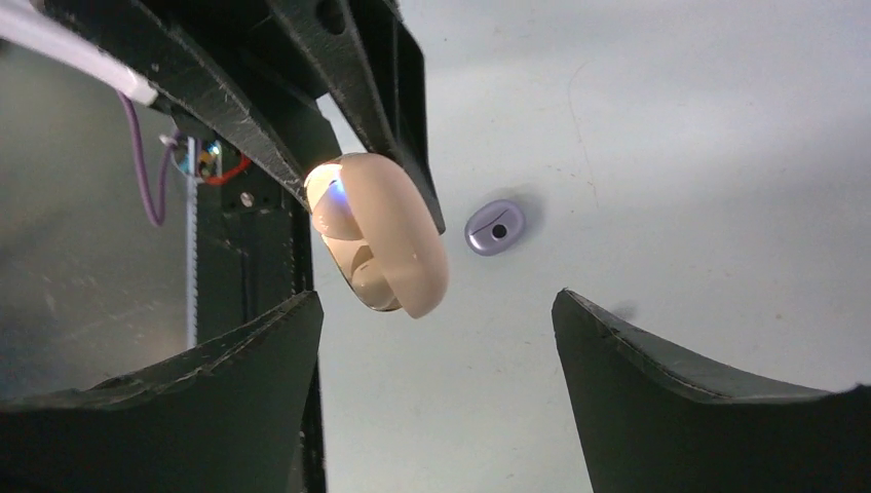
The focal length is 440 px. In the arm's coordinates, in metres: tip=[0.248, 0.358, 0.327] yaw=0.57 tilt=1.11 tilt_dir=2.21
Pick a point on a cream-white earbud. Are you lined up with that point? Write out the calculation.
Cream-white earbud: pixel (334, 223)
Spot straight below the gripper: (437, 299)
Offset right in the picture: about -0.028 m
Offset up in the picture: about 0.020 m
Picture right, in the arm's axes = (cos(yaw), sin(yaw)) = (cos(0.57), sin(0.57)) = (0.842, 0.540)
Picture up, in the arm's axes = (-sin(yaw), cos(yaw)) = (-0.540, 0.842)
Move = offset right * picture right + offset up * picture up = -0.028 * (0.842, 0.540) + 0.020 * (-0.540, 0.842) = (-0.034, 0.002) m
Target = tip + move = (0.248, 0.358) + (-0.034, 0.002) = (0.214, 0.360) m
Distance to move = sqrt((-0.034)^2 + 0.002^2) = 0.034 m
Lined up (within 0.02 m)? 0.034 >= 0.02, so no
